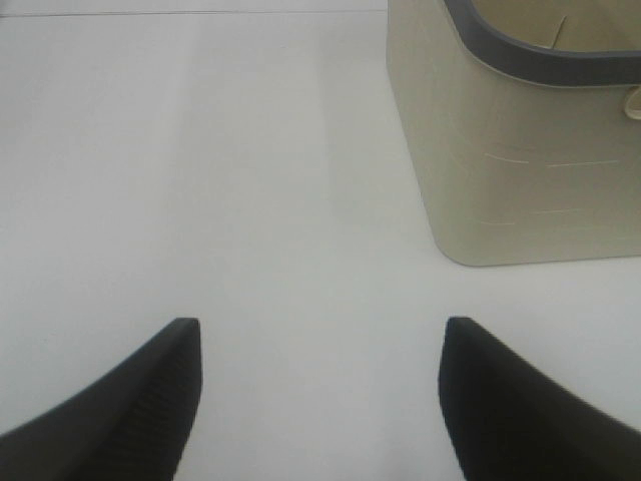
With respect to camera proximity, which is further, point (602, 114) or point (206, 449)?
point (206, 449)

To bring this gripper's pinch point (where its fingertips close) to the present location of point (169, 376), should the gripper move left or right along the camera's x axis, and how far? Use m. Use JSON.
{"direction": "left", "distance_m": 0.029}

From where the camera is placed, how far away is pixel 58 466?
2.44 inches

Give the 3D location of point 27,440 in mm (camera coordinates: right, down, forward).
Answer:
(-40, 30, 69)

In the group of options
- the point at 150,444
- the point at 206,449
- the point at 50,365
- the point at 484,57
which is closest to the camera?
the point at 150,444

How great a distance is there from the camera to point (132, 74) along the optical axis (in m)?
0.586

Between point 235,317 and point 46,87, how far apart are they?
1.250 feet

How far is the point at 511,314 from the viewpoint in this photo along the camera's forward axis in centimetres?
38.2

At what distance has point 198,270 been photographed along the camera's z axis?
412 millimetres

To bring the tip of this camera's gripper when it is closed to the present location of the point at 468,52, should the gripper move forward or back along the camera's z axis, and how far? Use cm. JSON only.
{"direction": "forward", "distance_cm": 15.7}

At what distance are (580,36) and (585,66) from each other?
291 mm

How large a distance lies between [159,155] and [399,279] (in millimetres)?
267

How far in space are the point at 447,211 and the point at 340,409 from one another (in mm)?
163

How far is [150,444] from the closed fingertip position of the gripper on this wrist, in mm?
45

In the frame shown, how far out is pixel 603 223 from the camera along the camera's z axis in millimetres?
366

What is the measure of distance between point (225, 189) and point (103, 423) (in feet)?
1.323

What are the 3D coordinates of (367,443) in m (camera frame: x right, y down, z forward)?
(0.030, 0.142, 0.325)

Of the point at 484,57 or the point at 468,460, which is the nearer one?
the point at 468,460

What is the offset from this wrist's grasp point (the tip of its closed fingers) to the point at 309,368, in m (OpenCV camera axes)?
(-0.008, 0.072, 0.237)

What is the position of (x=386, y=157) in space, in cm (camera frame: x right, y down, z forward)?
(6.4, -6.4, 49.2)

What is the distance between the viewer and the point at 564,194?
1.097 ft

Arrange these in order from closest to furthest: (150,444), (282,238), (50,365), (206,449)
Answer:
(150,444) < (206,449) < (50,365) < (282,238)

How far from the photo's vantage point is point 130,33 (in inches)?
25.29

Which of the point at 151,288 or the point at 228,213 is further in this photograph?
the point at 228,213

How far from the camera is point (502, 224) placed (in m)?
0.359

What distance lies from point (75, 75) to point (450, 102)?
458mm

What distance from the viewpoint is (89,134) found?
0.519 m
